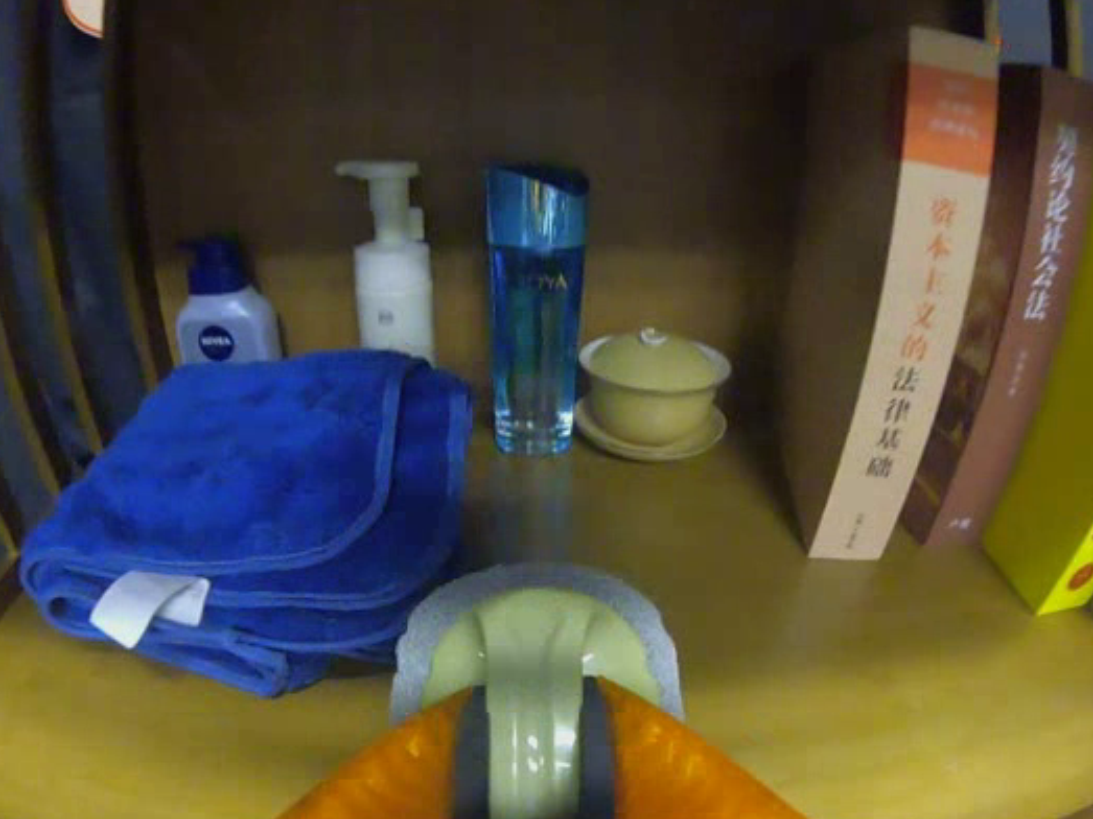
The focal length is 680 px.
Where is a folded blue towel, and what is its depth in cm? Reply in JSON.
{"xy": [266, 510], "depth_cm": 25.5}
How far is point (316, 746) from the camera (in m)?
0.22
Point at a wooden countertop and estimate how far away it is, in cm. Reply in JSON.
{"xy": [880, 688], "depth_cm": 23.8}
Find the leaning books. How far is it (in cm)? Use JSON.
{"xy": [1008, 312], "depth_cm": 25.1}
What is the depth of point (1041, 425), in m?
0.27
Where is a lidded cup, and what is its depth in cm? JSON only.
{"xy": [655, 389], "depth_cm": 37.2}
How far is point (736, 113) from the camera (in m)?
0.38
